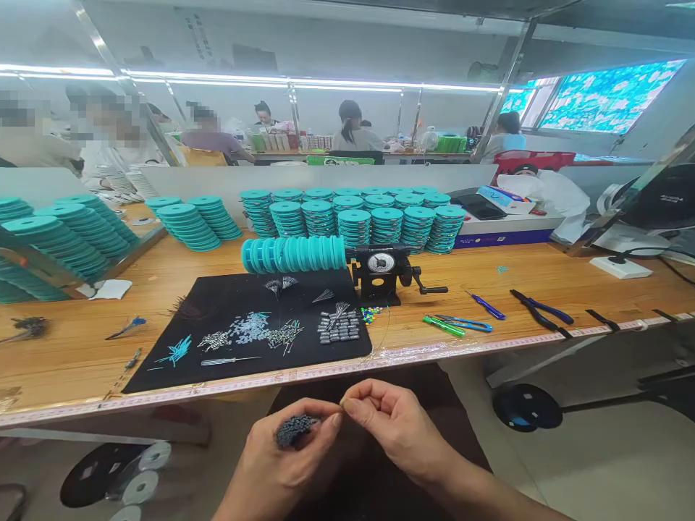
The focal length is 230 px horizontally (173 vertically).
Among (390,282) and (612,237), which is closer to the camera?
(390,282)

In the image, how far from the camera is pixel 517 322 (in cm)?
42.9

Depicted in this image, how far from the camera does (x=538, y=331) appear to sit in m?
0.41

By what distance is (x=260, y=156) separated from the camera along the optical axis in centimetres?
215.0

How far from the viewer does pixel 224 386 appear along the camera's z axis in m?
0.35

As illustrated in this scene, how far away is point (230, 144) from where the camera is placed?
176.4cm

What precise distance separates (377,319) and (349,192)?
1.515ft

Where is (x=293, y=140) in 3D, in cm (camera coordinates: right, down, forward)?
(-53.2, -158.8, 227.8)

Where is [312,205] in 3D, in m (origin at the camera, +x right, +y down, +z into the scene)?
(-0.094, -0.196, 0.617)

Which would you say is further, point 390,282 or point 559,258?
point 559,258

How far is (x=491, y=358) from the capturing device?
1073 mm

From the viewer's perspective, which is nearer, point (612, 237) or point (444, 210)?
point (444, 210)

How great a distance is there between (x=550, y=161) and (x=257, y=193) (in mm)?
1303

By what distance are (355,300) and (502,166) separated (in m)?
1.17

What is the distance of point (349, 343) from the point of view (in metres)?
0.40

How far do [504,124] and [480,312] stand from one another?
2.78m

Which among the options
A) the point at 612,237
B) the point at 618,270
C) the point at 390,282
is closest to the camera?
the point at 390,282

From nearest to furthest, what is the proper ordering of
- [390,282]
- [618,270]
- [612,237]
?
[390,282] → [618,270] → [612,237]

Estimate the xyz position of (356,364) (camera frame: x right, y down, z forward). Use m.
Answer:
(0.015, 0.221, 0.370)

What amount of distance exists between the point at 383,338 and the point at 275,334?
0.19 m

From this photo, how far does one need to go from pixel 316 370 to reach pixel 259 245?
10.86 inches

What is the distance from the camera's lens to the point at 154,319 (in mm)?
465

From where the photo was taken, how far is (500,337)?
1.314 feet
